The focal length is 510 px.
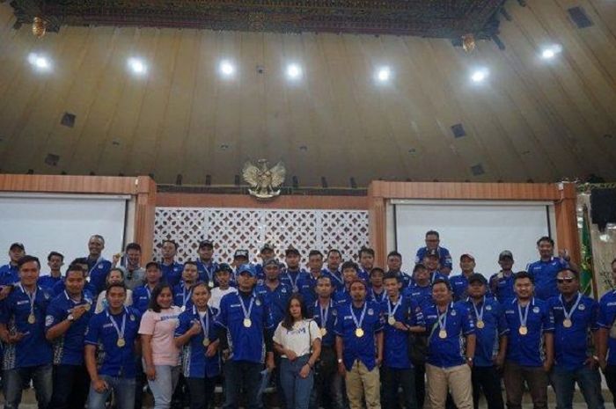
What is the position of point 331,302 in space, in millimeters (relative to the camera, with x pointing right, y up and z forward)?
(199, -833, 4383)

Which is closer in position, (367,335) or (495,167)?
(367,335)

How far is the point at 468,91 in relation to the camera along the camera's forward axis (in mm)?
7949

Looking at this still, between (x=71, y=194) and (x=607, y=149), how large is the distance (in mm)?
8265

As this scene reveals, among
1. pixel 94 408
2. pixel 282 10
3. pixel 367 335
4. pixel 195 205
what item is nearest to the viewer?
pixel 94 408

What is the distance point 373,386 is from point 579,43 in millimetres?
5155

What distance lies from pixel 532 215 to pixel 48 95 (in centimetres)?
754

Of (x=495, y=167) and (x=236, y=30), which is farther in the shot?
(x=495, y=167)

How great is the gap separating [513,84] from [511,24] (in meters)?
1.21

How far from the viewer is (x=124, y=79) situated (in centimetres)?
778

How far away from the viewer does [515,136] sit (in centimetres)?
862

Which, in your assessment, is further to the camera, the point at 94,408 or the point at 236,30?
the point at 236,30

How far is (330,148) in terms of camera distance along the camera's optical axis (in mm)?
9133

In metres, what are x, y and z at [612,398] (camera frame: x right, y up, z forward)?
(2.76, -1.77, 4.67)

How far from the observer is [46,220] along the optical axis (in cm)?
717

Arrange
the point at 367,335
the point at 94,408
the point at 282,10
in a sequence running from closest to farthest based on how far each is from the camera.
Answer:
the point at 94,408 → the point at 367,335 → the point at 282,10

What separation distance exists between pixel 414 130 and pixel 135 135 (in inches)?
188

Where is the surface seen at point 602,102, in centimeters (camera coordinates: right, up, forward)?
(417, 145, 729)

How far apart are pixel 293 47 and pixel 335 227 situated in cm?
273

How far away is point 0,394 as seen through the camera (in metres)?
4.38

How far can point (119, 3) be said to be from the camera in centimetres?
625

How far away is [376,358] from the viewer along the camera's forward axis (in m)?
4.05

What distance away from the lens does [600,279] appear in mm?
7371
